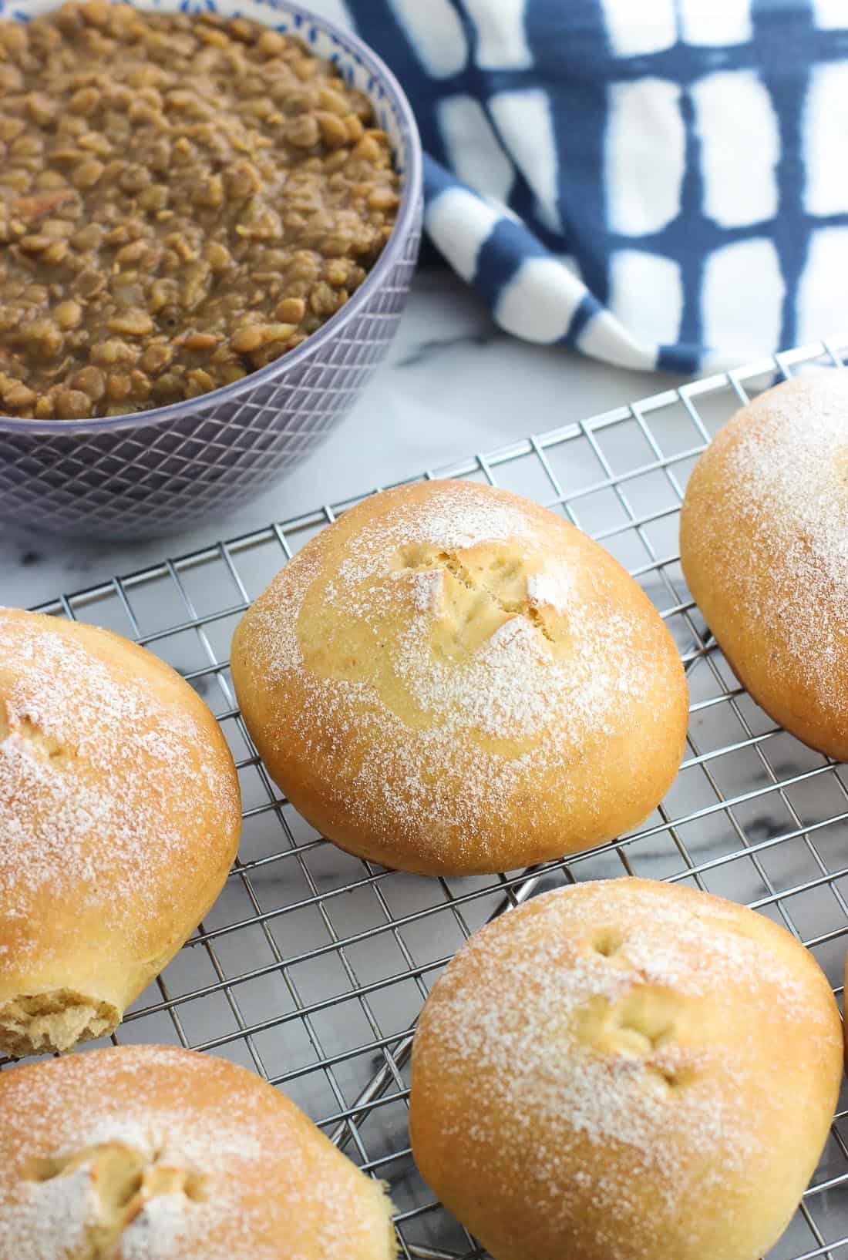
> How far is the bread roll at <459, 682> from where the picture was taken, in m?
0.408 m.
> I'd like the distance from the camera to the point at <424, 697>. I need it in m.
0.408 m.
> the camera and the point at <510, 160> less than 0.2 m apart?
Nope.
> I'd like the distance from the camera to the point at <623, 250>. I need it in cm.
52.5 cm.
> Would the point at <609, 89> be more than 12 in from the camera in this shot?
Yep.
